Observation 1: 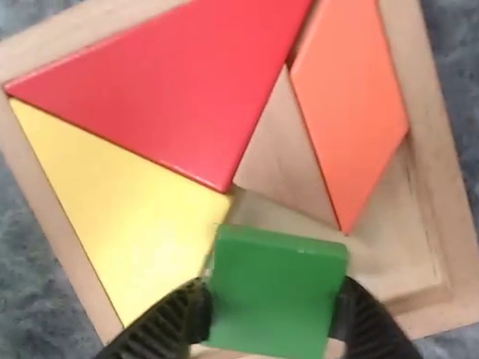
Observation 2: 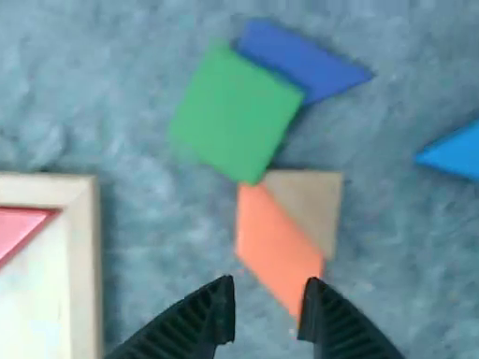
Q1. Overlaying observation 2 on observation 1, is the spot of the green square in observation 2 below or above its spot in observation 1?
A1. Above.

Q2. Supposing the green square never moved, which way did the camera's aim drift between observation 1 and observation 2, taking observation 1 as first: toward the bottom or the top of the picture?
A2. The bottom.

